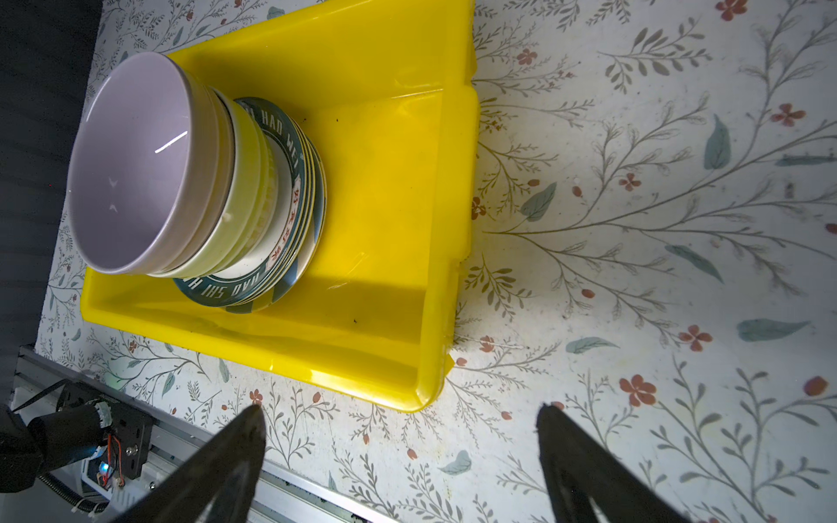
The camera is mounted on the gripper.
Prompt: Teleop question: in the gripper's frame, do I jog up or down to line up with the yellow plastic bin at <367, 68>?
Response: up

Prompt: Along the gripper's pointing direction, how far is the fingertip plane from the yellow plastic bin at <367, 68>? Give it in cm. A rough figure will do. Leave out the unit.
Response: 23

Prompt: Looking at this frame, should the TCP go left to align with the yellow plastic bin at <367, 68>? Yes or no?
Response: yes

